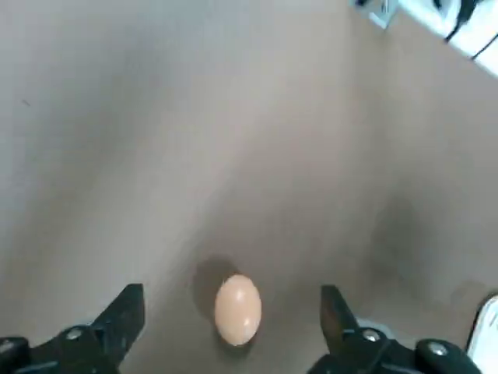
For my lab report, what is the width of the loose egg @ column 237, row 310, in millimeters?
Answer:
I'd estimate 42 millimeters.
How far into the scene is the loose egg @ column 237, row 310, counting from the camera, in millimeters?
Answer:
Looks like 249 millimeters.
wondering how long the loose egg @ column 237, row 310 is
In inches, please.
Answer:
Around 2.3 inches long.
